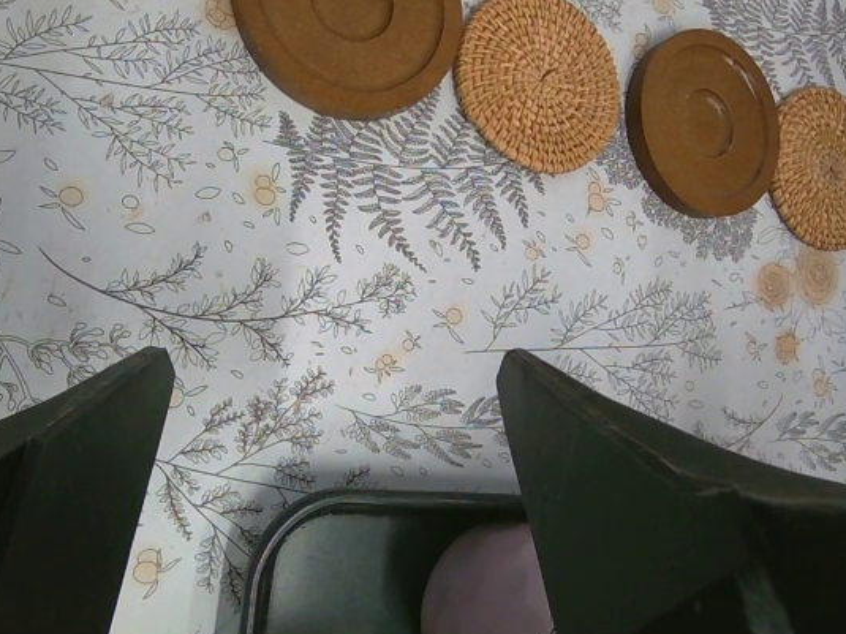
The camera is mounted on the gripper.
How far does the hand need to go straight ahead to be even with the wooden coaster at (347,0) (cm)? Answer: roughly 20.0 centimeters
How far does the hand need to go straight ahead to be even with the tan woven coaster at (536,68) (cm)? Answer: roughly 20.7 centimeters
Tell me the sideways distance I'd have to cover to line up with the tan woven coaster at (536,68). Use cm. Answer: right 10.2 centimeters
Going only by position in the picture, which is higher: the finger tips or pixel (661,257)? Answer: pixel (661,257)
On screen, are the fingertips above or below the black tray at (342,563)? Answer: above
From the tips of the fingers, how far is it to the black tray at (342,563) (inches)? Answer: roughly 6.2 inches
